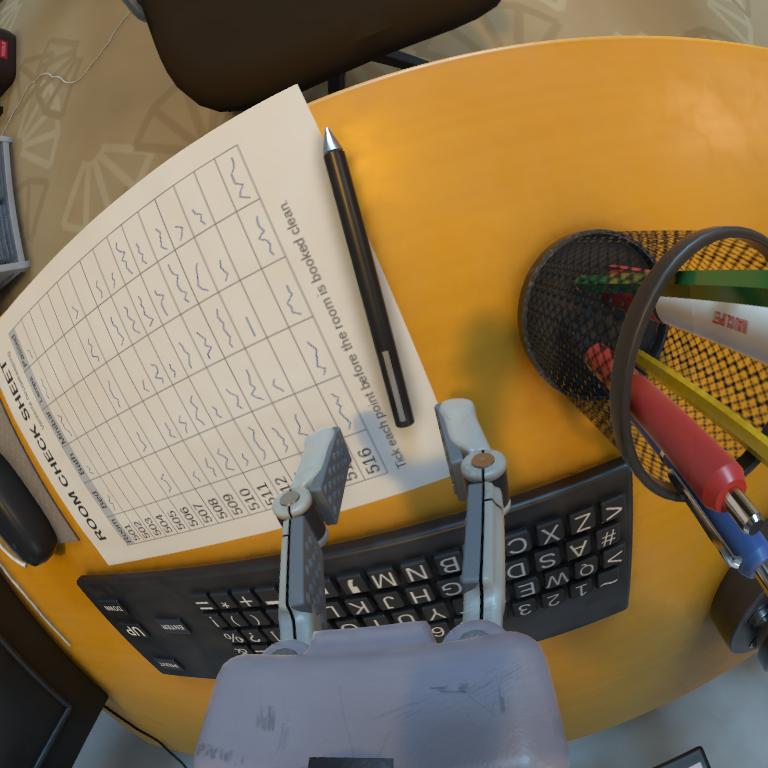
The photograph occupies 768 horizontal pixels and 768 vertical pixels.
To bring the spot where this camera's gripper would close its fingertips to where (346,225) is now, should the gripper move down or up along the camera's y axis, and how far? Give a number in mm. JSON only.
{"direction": "up", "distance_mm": 90}

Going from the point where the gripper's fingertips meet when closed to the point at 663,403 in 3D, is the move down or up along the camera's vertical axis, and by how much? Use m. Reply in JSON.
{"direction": "up", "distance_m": 0.019}

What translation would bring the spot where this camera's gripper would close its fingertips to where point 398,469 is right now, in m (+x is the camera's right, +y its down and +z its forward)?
(0.005, 0.021, 0.076)

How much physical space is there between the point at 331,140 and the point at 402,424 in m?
0.132

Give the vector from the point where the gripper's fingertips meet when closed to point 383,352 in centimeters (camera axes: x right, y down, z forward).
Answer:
(-0.3, -3.8, 4.4)

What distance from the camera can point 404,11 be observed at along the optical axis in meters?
0.298

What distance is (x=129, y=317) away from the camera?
0.183 meters

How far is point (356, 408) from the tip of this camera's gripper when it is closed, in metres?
0.069

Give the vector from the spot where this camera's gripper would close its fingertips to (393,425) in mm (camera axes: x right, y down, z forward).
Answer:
(2, -3, 68)

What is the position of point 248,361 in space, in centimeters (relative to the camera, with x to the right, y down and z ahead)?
(-6.7, -1.1, 18.8)

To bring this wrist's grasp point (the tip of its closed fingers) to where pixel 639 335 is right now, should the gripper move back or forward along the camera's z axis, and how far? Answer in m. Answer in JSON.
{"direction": "back", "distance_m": 0.049}

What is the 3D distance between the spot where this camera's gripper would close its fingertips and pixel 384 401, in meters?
0.066

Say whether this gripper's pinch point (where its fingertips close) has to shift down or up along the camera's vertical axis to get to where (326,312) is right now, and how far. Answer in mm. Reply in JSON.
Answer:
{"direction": "up", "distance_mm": 57}

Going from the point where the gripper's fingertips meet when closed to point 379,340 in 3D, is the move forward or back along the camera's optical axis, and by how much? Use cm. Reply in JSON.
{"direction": "forward", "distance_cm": 4.4}

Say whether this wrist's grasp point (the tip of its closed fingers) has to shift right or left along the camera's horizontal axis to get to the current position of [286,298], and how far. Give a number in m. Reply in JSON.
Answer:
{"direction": "left", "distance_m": 0.048}

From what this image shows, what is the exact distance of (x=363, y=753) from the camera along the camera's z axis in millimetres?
34

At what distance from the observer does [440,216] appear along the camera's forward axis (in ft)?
0.531

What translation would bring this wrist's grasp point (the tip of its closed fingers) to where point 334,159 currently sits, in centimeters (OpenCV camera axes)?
(-2.3, -11.8, 2.0)
